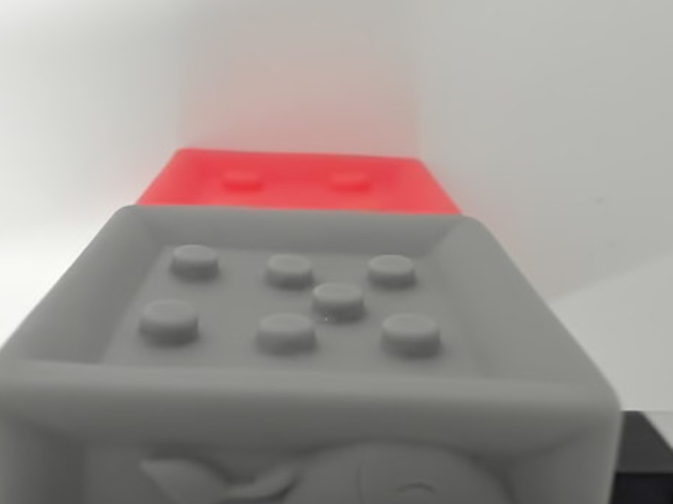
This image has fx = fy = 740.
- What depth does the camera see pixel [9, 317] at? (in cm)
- about 17.4 cm
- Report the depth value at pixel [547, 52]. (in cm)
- about 16.0 cm
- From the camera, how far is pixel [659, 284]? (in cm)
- about 17.7 cm
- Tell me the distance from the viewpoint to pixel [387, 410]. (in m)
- about 0.066 m
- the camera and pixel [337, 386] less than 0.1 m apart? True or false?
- true
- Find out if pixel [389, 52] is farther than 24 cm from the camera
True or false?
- false
